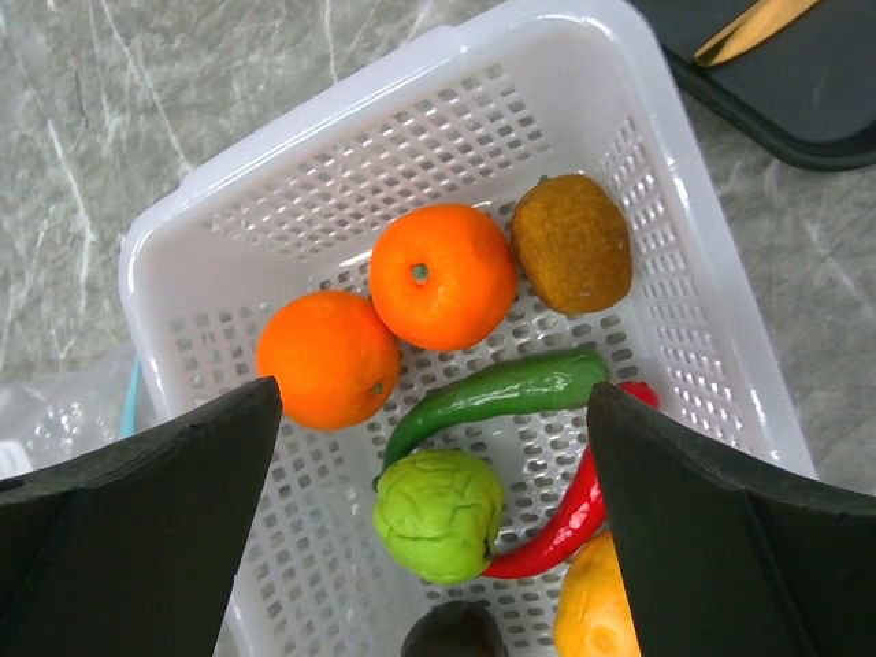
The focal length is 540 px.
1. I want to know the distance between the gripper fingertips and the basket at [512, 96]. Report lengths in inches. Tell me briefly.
5.5 inches from the fingertips.
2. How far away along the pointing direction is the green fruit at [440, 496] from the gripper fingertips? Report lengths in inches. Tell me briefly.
Roughly 0.9 inches ahead of the tips.
